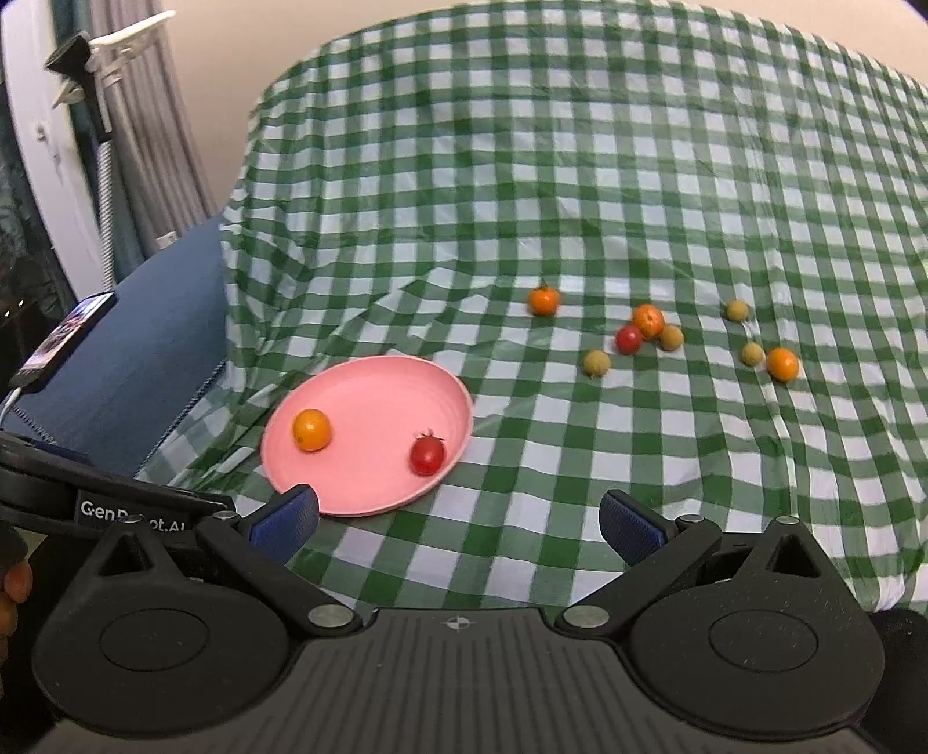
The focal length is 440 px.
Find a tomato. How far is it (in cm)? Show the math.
Pixel: (427, 456)
Opposite edges: (414, 471), (440, 438)
Apparent size = √((440 - 414)² + (471 - 438)²) = 42 px
Actual size ≈ 3.5 cm
Distance = focal length × actual size / apparent size = 440 × 3.5 / 42 = 36.7 cm
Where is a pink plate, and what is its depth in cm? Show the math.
Pixel: (378, 404)
Opposite edges: (266, 474), (470, 396)
Apparent size = √((470 - 266)² + (474 - 396)²) = 218 px
Actual size ≈ 19.7 cm
Distance = focal length × actual size / apparent size = 440 × 19.7 / 218 = 39.8 cm
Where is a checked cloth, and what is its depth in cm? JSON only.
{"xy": [681, 158], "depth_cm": 51.5}
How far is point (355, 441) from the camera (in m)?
0.399
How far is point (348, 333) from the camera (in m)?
0.525
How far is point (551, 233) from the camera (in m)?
0.571
